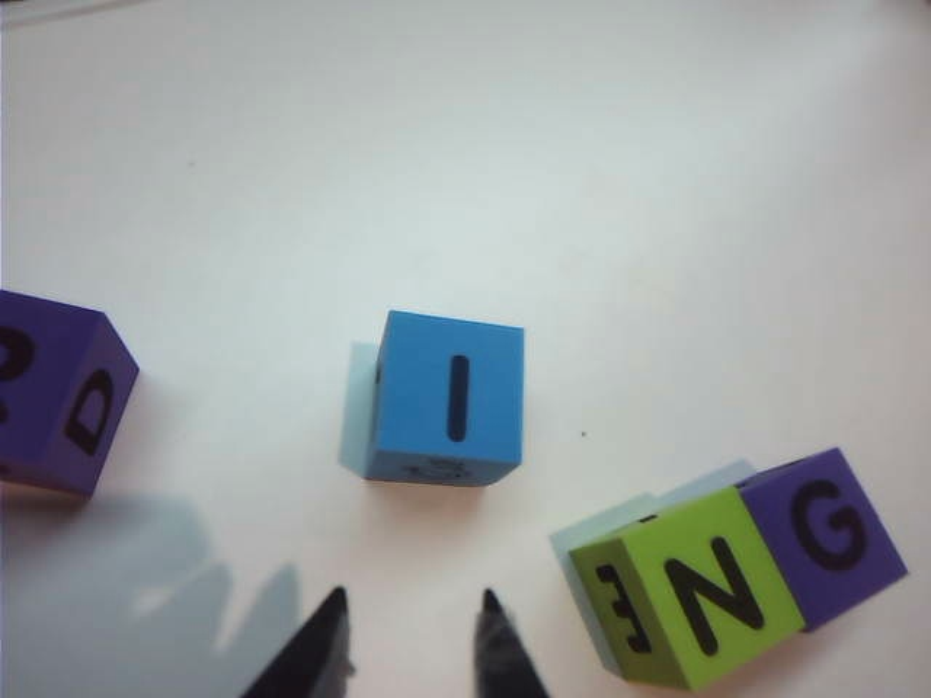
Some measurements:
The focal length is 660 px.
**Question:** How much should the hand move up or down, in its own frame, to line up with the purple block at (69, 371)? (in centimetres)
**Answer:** down: 2.2 centimetres

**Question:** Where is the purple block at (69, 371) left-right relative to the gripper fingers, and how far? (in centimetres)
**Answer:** left: 11.4 centimetres

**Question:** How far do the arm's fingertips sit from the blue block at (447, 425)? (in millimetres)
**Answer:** 126 millimetres

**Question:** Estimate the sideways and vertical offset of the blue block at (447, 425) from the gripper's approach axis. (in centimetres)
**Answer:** left: 0.2 centimetres / down: 4.9 centimetres

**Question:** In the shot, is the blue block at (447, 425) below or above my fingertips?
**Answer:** above

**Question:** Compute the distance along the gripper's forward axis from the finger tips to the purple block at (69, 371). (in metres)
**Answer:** 0.105 metres

